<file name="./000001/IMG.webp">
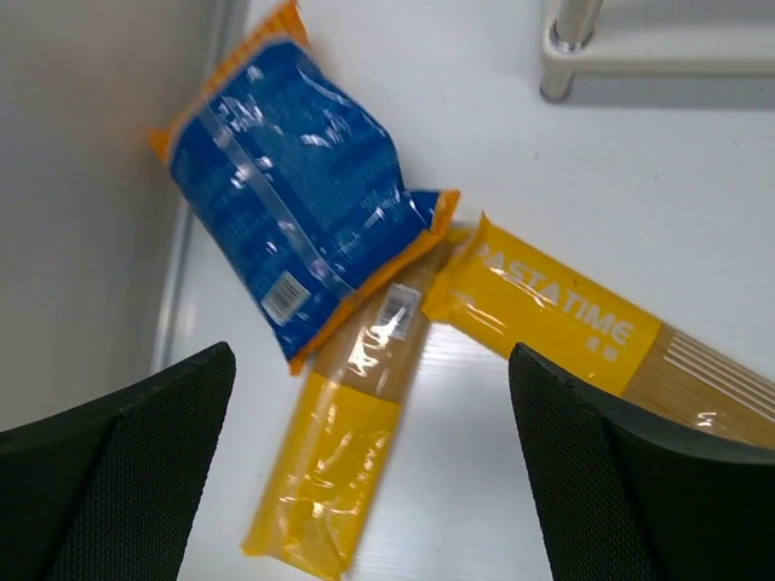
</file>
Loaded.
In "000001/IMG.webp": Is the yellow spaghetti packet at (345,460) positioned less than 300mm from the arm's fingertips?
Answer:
Yes
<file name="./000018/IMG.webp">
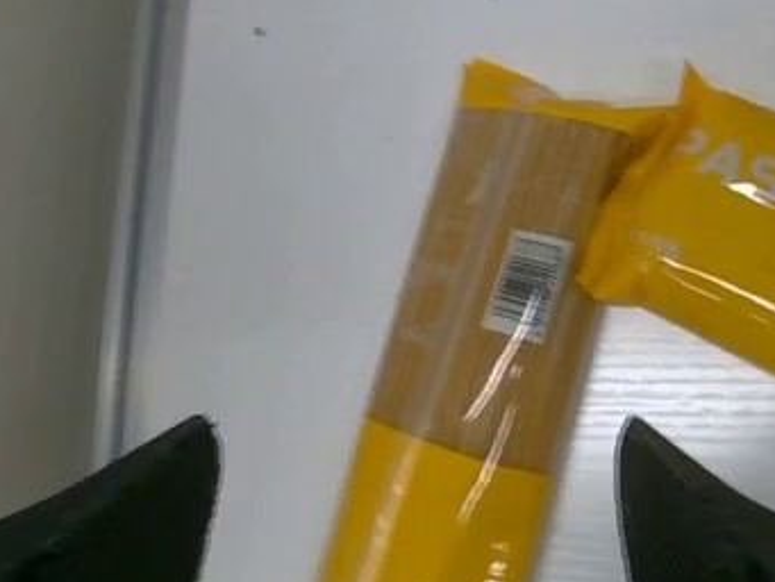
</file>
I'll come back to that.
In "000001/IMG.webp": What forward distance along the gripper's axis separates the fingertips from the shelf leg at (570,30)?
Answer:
256mm more.
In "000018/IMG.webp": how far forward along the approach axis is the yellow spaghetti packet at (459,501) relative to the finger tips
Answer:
Looks like 75mm.
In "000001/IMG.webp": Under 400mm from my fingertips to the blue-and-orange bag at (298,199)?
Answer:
Yes
